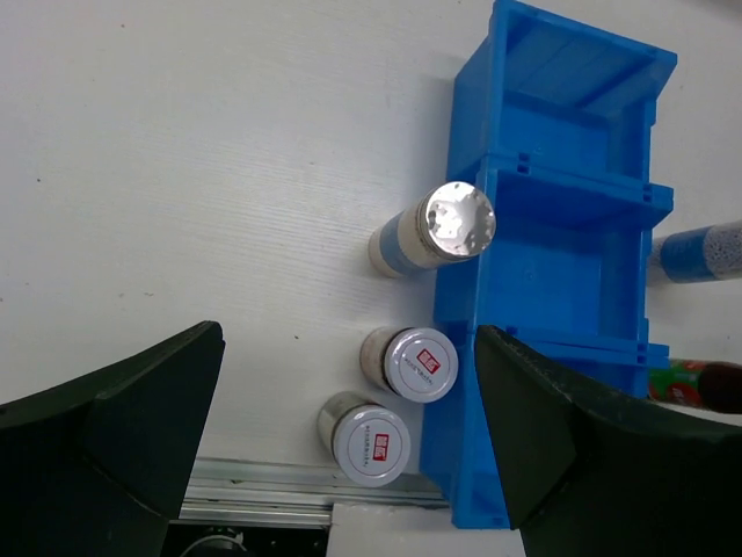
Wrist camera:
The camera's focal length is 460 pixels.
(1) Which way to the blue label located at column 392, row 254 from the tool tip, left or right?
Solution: Right.
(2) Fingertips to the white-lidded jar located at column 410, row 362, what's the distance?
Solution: 9.0 inches.
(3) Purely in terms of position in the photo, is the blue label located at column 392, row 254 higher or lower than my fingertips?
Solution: Higher.
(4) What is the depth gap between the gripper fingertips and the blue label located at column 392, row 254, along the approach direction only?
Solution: 7.6 inches.
